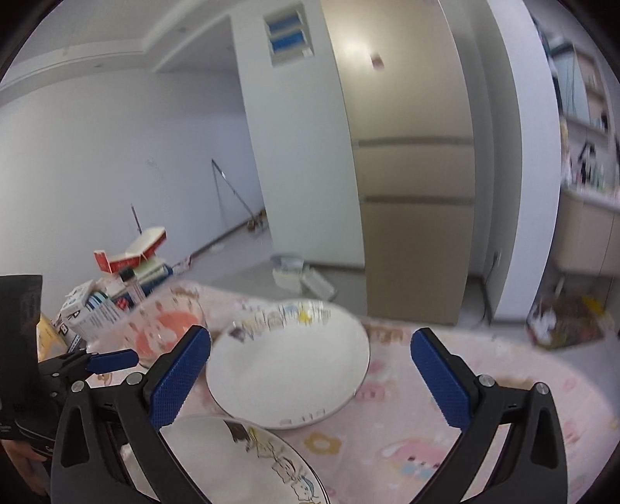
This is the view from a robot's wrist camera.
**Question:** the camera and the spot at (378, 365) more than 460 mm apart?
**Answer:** No

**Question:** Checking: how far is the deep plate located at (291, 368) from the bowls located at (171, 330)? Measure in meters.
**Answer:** 0.190 m

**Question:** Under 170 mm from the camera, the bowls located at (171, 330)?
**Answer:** No

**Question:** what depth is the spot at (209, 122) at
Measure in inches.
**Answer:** 100.2 in

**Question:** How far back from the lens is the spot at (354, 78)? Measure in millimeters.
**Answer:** 751 mm

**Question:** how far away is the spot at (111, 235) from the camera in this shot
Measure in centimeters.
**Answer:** 171.6 cm

